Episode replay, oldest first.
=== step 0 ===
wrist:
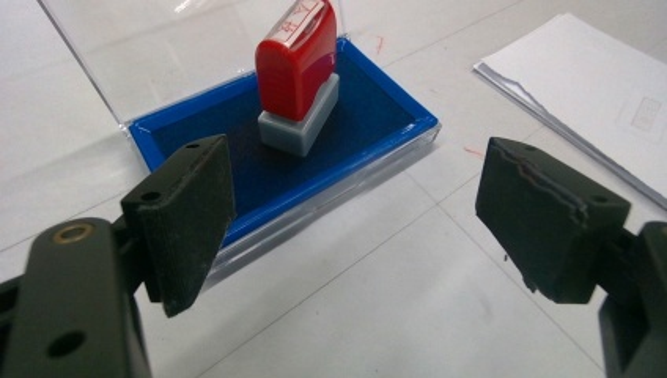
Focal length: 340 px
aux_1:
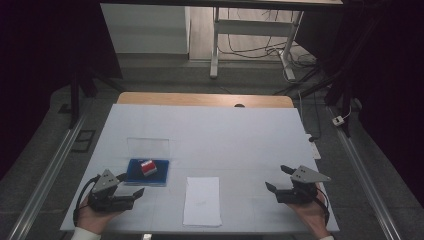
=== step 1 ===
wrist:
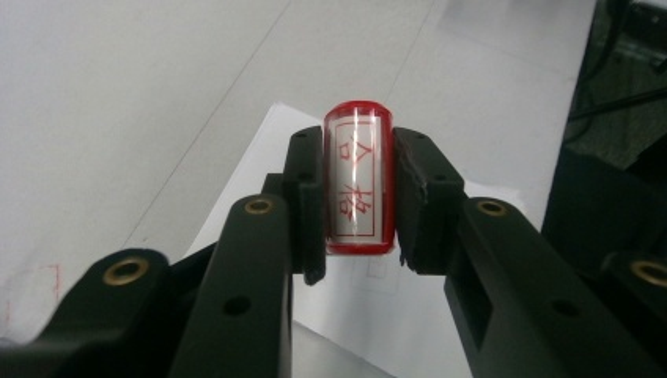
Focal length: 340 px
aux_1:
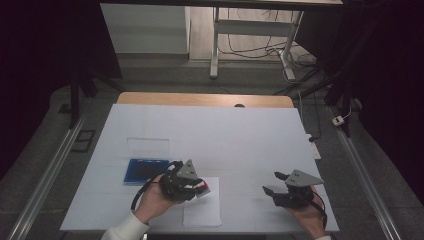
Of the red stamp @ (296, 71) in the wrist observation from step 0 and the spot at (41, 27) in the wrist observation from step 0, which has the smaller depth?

The red stamp @ (296, 71) in the wrist observation from step 0.

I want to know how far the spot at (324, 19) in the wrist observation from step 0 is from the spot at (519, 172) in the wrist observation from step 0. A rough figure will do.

Around 4 inches.

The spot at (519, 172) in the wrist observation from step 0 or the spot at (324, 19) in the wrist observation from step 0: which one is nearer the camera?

The spot at (519, 172) in the wrist observation from step 0 is nearer the lens.

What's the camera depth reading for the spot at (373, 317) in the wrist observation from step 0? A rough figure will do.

Around 5 inches.

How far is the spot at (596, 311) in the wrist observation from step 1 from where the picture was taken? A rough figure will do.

I'd say 2 inches.

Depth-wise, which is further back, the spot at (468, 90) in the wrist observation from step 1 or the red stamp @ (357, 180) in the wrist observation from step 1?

I'd go with the spot at (468, 90) in the wrist observation from step 1.

